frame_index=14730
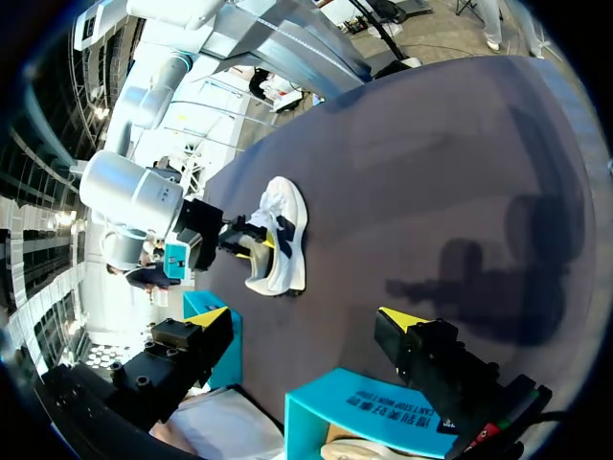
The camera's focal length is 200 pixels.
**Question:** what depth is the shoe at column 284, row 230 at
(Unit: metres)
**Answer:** 0.437

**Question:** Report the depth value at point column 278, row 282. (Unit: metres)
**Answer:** 0.415

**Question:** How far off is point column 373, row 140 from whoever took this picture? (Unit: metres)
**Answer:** 0.363

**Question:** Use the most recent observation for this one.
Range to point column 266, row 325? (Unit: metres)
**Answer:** 0.533

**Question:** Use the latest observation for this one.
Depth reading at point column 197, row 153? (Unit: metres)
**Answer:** 4.224

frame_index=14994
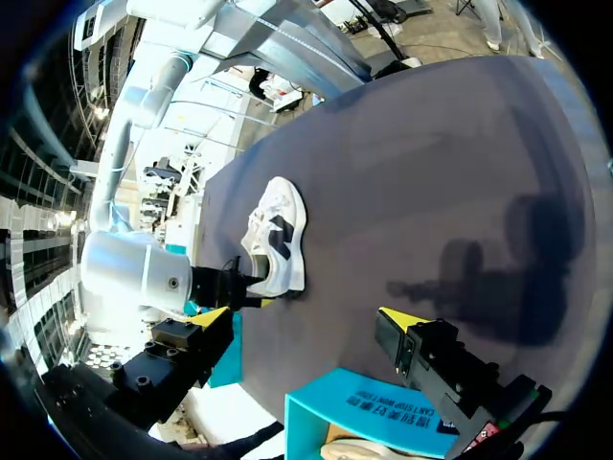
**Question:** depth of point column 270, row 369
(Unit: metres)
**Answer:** 0.498

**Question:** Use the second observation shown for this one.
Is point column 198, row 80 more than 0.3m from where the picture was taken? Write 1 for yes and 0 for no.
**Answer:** 1

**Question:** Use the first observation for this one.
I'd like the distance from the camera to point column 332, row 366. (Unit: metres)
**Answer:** 0.360

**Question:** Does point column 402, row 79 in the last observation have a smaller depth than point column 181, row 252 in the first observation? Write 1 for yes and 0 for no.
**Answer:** 1

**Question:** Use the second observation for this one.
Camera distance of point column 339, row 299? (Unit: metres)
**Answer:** 0.379

